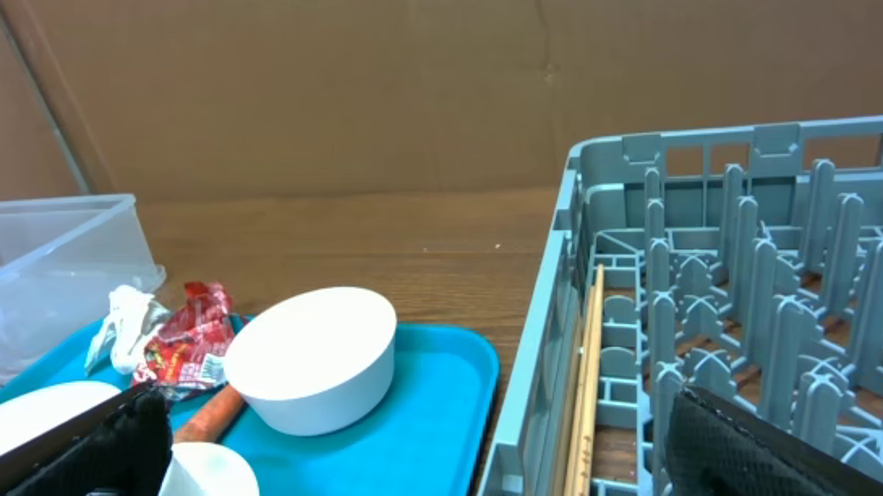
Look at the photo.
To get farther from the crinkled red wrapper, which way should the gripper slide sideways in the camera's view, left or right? Right
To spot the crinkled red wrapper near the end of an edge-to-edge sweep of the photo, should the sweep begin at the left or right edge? Right
